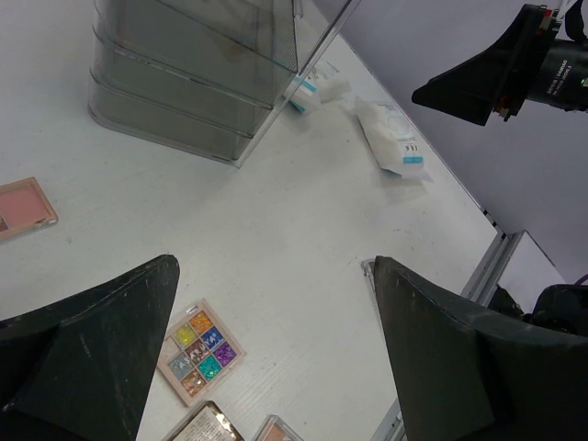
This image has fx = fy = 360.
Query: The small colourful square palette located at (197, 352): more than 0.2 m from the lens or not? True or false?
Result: True
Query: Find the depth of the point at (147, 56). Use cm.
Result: Roughly 29.5 cm.
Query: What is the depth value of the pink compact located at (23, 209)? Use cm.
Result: I'd estimate 31.7 cm.
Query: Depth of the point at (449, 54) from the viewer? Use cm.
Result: Somewhere near 66.1 cm.
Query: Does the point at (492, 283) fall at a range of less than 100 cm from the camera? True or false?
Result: True
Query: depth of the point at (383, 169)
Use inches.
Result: About 23.5 in from the camera.
